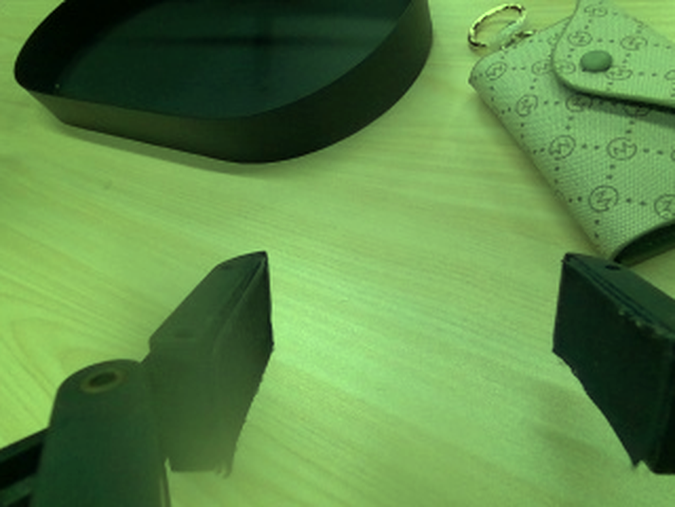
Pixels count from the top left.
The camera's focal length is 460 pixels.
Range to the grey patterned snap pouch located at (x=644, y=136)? Roughly 13.7 centimeters from the viewpoint.
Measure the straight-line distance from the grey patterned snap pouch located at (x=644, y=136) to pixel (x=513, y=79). My estimate is 5.4 centimeters.
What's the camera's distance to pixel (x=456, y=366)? It's 14.2 centimeters away.
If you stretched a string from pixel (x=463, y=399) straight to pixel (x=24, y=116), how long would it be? Straight line: 36.4 centimeters.
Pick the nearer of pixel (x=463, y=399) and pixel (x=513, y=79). Pixel (x=463, y=399).
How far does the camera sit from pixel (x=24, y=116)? It's roughly 34.5 centimeters from the lens.
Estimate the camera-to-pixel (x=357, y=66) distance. Its depth is about 19.3 centimeters.
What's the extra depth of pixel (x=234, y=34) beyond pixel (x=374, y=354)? 14.7 centimeters more distance.
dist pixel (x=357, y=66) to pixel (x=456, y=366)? That's roughly 12.8 centimeters.
